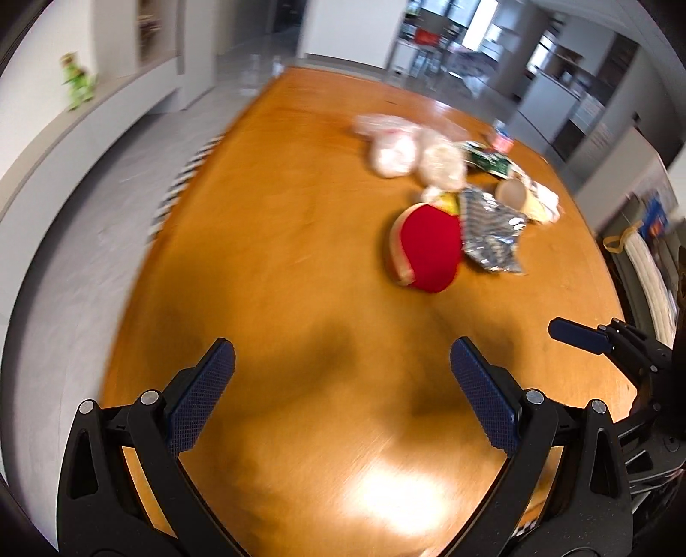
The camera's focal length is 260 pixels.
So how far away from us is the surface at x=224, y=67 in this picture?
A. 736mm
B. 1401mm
B
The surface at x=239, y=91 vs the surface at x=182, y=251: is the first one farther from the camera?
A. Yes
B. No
A
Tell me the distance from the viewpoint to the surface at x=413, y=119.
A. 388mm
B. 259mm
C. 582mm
A
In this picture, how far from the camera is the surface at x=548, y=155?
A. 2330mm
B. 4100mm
A
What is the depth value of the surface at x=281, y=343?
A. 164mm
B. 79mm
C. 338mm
A
